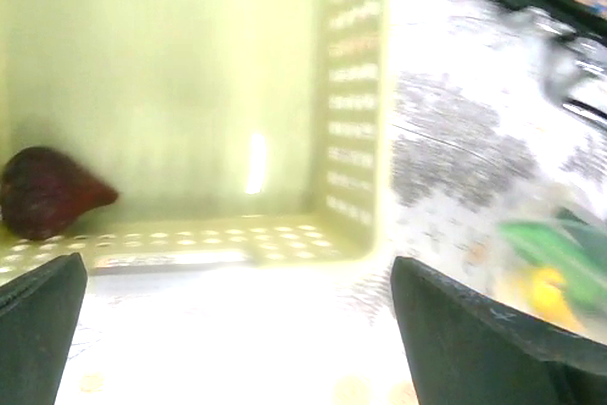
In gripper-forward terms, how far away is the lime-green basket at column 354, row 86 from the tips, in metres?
0.151m
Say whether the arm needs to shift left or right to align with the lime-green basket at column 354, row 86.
Right
